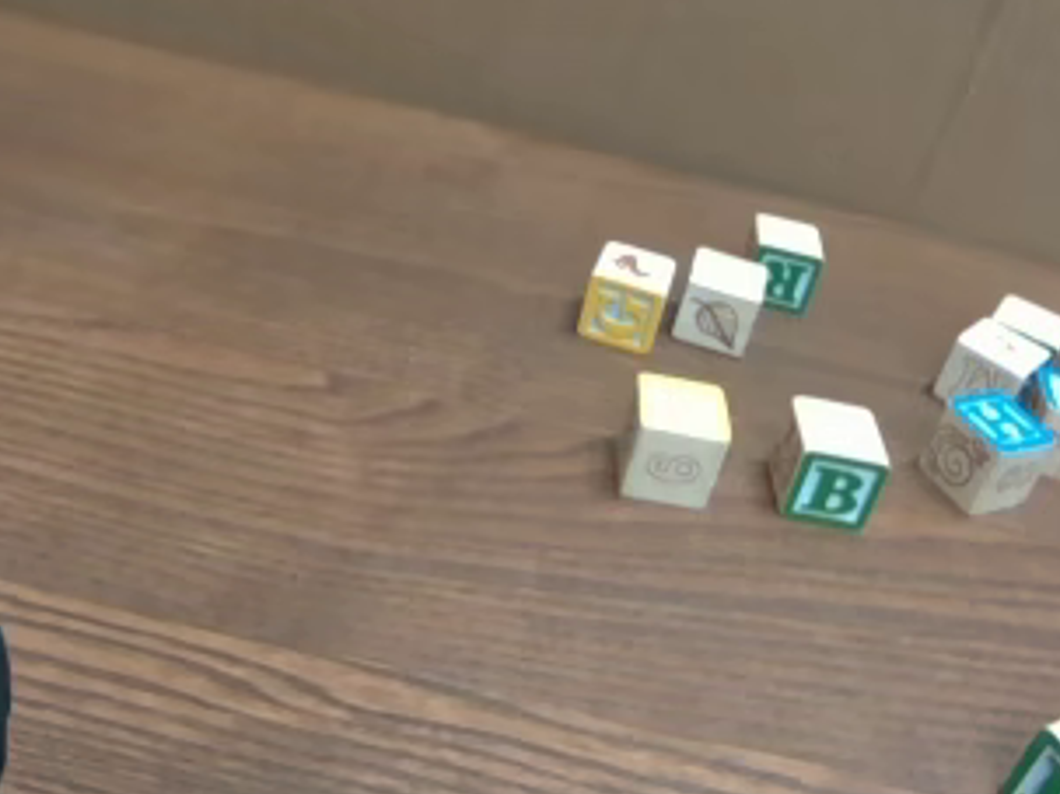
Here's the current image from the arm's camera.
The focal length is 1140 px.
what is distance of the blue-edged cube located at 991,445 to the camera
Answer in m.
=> 0.405 m
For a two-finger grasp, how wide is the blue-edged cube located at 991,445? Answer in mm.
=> 37 mm
